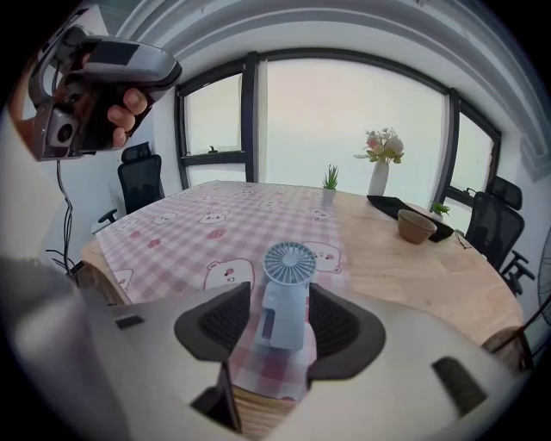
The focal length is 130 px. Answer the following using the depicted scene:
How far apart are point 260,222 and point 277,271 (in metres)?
0.196

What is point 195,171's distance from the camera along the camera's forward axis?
1.282 meters

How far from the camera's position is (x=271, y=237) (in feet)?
0.906

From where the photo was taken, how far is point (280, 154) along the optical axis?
40.31 inches

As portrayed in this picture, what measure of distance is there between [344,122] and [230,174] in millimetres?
1079

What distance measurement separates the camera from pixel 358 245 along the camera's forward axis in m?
0.257

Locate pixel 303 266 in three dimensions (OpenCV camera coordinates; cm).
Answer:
(3.2, 5.7, 15.6)

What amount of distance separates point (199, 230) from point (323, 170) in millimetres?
992

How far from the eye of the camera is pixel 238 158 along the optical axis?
106.6 centimetres

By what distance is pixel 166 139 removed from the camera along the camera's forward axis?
0.988 metres

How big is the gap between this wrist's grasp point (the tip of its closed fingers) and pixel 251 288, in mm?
79

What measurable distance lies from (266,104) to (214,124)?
53.9 centimetres

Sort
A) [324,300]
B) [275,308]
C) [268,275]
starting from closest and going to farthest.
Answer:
[324,300] → [275,308] → [268,275]

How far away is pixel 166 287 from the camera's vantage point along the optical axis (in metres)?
0.148

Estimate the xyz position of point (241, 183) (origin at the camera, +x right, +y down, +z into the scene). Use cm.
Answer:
(-21.7, -22.5, 74.8)

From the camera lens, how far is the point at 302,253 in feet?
0.573

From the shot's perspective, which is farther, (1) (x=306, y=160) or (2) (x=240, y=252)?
(1) (x=306, y=160)

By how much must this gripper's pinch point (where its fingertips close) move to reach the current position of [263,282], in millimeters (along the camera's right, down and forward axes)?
(-14, 37, 70)

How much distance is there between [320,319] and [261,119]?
1244 millimetres

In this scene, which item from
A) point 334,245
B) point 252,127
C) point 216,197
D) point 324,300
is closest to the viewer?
point 324,300

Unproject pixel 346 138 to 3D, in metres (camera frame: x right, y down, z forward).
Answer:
(0.518, -0.622, 0.819)

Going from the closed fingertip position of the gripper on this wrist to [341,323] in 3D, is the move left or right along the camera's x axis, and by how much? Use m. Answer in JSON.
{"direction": "right", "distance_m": 0.042}

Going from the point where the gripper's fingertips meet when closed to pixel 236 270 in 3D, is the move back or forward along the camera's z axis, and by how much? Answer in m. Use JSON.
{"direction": "forward", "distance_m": 0.088}

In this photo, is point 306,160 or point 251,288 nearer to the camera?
point 251,288

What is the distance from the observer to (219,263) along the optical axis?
204mm

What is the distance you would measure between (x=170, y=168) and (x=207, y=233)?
57.68 inches
